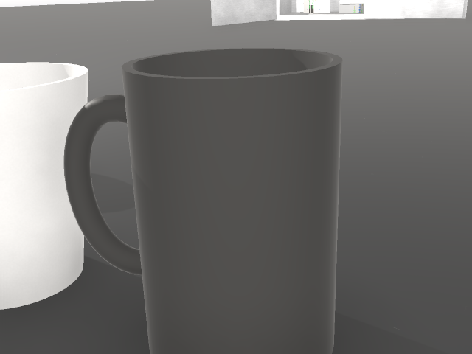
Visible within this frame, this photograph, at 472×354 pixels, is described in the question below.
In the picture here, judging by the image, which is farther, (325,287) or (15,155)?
(15,155)

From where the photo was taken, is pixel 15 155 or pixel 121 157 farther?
pixel 121 157

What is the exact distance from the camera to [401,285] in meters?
0.243

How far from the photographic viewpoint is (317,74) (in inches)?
6.08

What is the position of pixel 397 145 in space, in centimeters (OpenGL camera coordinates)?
(12.8, 2.5, -44.3)

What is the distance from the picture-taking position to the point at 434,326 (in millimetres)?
214

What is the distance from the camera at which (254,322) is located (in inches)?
6.70

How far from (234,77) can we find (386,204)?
8.18 inches

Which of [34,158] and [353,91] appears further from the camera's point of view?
[353,91]

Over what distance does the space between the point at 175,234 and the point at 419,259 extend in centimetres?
14.6

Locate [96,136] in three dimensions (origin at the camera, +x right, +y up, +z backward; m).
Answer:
(-0.125, 0.036, -0.499)

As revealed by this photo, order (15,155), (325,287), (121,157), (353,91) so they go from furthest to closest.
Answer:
(353,91), (121,157), (15,155), (325,287)

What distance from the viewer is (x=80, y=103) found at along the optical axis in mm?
230

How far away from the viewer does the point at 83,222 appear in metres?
0.217

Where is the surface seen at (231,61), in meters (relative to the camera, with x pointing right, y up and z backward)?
(-0.002, 0.043, -0.210)

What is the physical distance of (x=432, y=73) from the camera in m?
0.761

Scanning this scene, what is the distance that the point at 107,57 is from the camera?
1.050 m

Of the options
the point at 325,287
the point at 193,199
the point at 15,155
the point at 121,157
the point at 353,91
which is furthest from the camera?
the point at 353,91

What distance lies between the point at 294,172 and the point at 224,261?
0.033 metres

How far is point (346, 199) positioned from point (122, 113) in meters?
0.183

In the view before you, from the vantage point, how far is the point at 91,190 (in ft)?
0.715

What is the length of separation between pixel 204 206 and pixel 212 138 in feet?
0.067

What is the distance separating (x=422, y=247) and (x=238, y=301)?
5.59 inches
